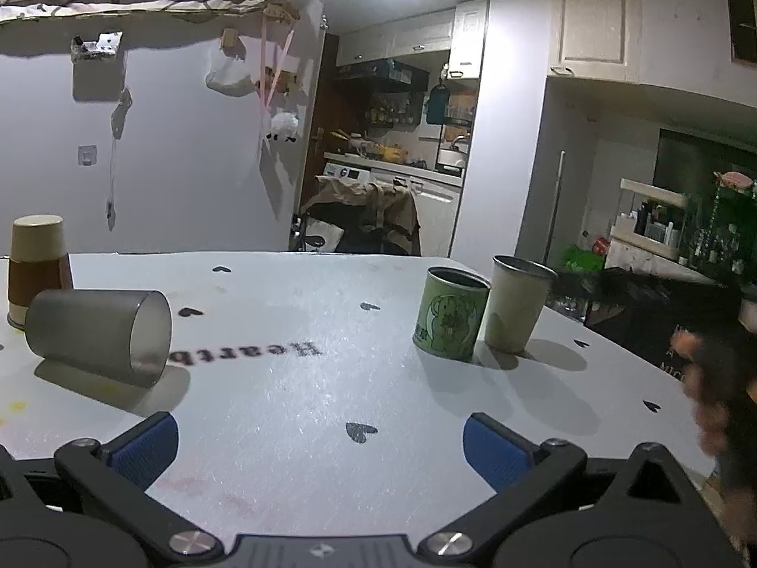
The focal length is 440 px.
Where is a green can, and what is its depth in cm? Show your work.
Location: (453, 306)
Opposite edges: (420, 305), (481, 320)
Apparent size = √((481 - 420)² + (320 - 305)²) = 63 px
Actual size ≈ 6.8 cm
Distance from the camera = focal length × actual size / apparent size = 440 × 6.8 / 63 = 47.5 cm
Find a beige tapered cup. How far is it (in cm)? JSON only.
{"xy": [41, 266], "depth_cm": 36.1}
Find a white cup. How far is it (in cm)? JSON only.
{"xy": [520, 285], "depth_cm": 45.2}
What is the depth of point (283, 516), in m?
0.228
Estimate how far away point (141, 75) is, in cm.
100.8
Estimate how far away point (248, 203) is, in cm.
130.4
